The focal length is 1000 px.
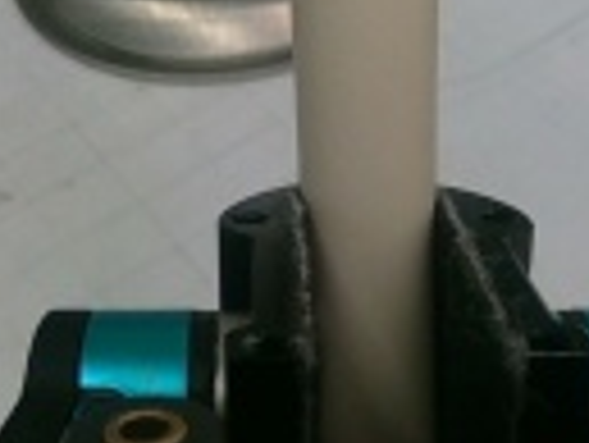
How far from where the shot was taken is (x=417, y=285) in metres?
0.101

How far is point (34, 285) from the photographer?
25.3cm

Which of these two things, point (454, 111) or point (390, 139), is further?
point (454, 111)

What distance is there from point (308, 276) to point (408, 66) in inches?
0.84

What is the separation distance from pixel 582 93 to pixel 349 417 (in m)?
0.206

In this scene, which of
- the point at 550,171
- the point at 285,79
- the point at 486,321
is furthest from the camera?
the point at 285,79

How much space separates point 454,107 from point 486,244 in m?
0.196

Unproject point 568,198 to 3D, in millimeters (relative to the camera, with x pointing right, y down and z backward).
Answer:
(71, -6, -261)

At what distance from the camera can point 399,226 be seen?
0.099 meters

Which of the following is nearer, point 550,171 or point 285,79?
point 550,171

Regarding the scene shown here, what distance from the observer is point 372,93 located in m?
0.092

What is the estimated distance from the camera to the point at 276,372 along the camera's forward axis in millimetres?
75

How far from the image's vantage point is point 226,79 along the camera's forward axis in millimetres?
297

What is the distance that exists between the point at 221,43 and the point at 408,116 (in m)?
0.216

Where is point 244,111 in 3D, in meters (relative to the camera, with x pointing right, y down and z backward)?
(-0.015, -0.032, -0.289)

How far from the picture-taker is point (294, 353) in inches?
2.97

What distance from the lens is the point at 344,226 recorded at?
9.8 cm
